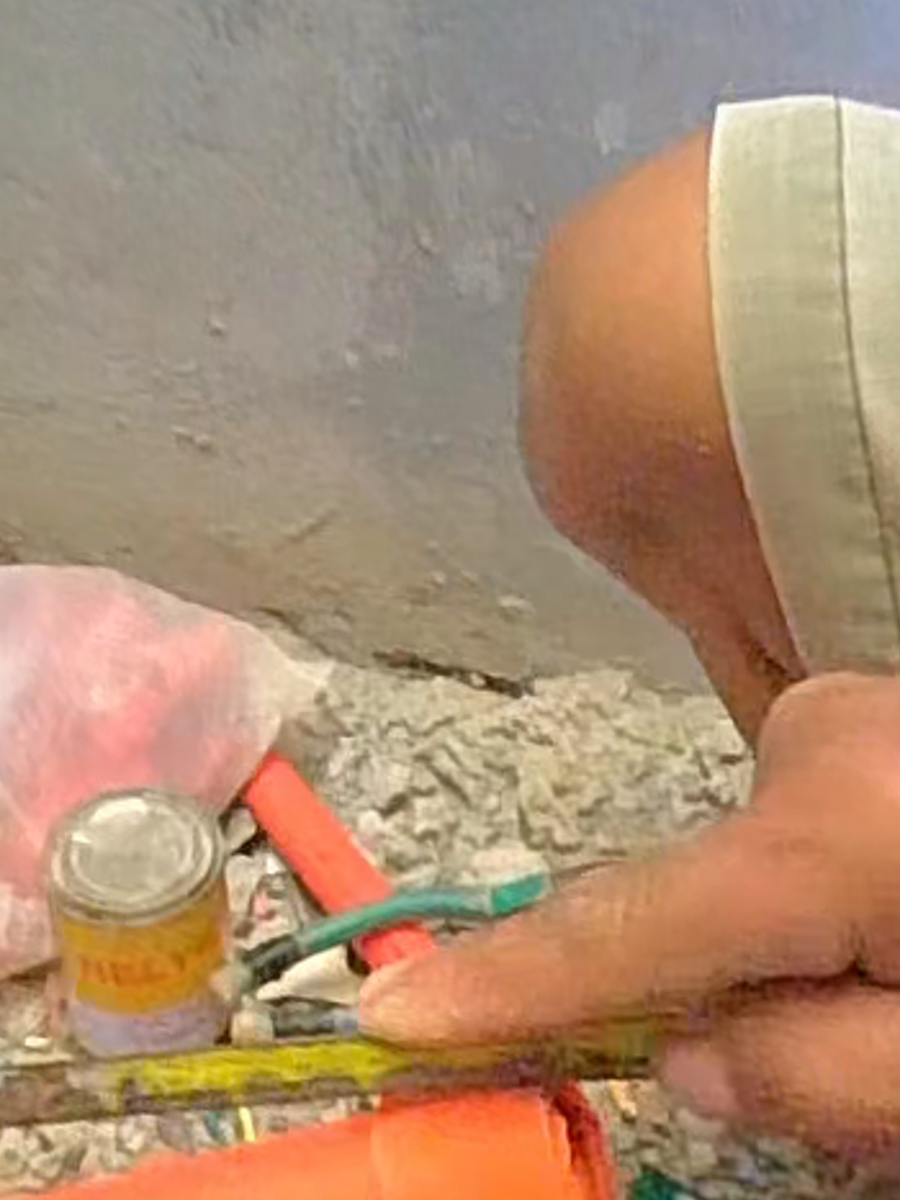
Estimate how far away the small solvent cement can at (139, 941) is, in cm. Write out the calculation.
Edge pixels: (139, 790), (139, 1055)
Real span: about 12.7 cm
Span in pixels = 1055 - 790 = 265 px
Focal length: about 1450 px
Depth = focal length * real span / span in pixels = 1450 * 12.7 / 265 = 69.5 cm
